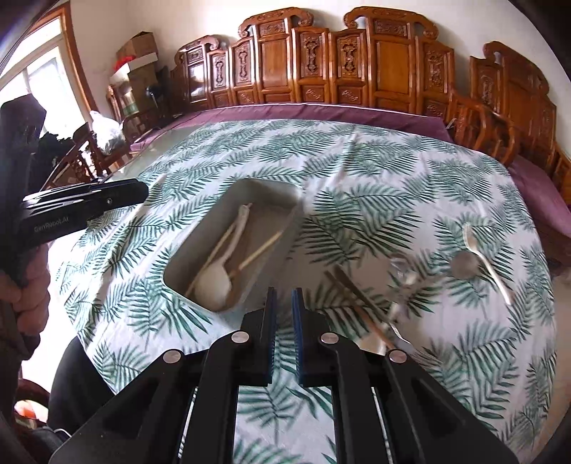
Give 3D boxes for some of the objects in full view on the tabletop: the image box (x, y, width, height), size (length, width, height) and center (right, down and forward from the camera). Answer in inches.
gray metal tray: [163, 179, 140, 134], [8.2, 5.2, 2.1], [-2.3, 0.4, 11.5] in

